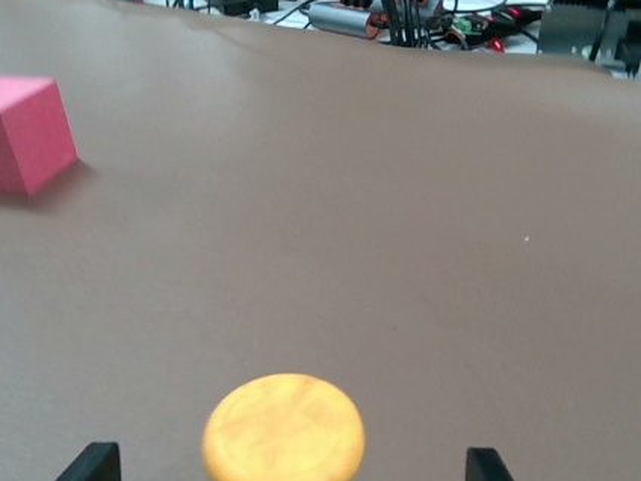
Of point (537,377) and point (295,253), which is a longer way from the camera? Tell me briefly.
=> Point (295,253) is further away.
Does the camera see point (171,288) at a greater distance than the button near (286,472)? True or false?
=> True
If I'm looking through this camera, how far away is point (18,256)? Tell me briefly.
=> Depth: 335 millimeters.
